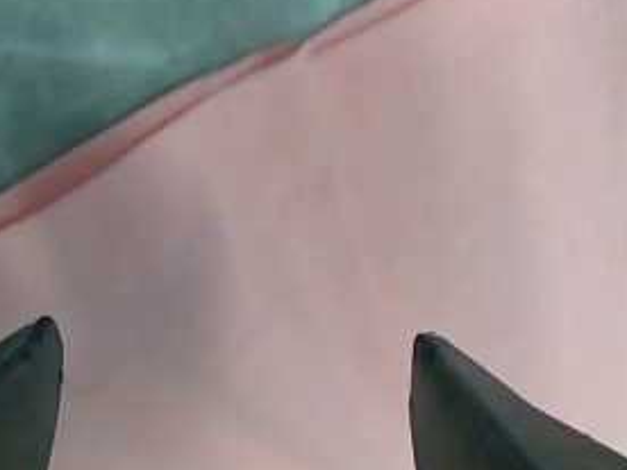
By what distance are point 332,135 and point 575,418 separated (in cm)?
15.7

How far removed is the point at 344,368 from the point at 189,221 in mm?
73

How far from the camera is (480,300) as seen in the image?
280 millimetres

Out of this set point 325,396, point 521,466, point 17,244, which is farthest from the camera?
point 325,396

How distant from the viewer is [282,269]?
0.796 ft

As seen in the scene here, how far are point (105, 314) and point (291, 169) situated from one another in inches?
2.38

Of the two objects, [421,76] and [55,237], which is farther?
[421,76]

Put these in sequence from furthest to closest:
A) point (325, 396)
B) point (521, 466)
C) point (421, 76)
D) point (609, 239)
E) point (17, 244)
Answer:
point (609, 239) > point (325, 396) > point (421, 76) > point (17, 244) > point (521, 466)

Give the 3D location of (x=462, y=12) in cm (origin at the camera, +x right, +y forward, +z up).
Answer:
(3.9, 23.8, 5.9)

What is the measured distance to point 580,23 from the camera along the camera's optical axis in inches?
10.17

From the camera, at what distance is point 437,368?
0.425ft

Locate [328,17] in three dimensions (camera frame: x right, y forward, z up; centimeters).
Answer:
(0.3, 22.3, 5.4)

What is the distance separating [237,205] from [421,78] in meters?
0.060

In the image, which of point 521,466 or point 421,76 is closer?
point 521,466

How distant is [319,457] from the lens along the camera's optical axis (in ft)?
0.900

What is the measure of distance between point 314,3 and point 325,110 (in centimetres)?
2.7

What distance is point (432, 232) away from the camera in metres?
0.261

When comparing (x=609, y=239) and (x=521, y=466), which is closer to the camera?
(x=521, y=466)

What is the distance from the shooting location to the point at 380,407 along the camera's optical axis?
0.913 feet

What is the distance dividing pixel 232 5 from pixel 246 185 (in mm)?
45

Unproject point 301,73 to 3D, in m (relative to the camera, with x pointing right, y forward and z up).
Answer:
(-0.003, 0.222, 0.040)

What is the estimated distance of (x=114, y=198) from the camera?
0.696 feet

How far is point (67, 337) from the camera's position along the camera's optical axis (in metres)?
0.220
